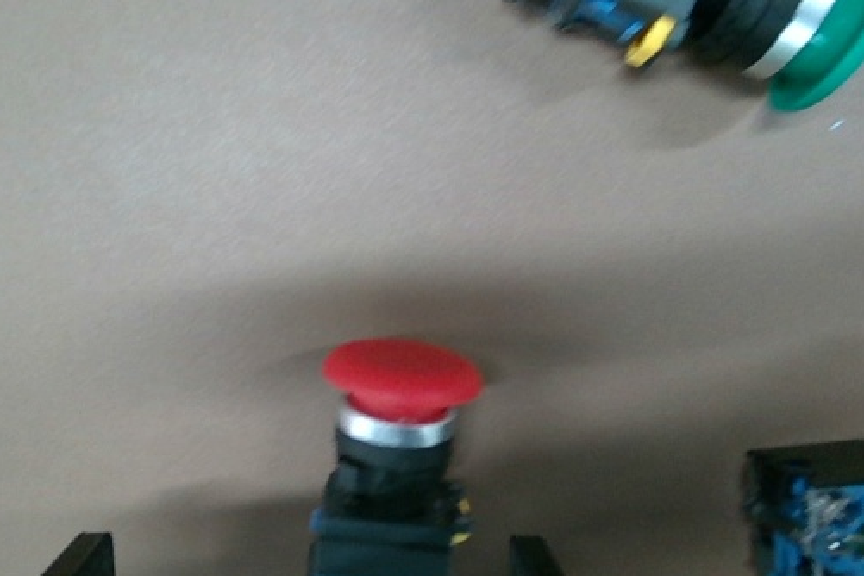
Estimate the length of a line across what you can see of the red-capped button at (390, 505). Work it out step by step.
Actual size ~ 3.7 cm
Opposite edges: (322, 499), (468, 513)
Size in pixels = sqrt((468 - 322)**2 + (513 - 499)**2) = 147 px
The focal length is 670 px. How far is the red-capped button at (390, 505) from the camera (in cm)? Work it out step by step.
Depth = focal length * actual size / size in pixels = 670 * 3.7 / 147 = 16.9 cm
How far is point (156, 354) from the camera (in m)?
0.182
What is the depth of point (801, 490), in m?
0.160
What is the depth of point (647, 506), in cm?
18.3
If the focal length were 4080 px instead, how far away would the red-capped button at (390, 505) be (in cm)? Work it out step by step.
Depth = focal length * actual size / size in pixels = 4080 * 3.7 / 147 = 102.7 cm
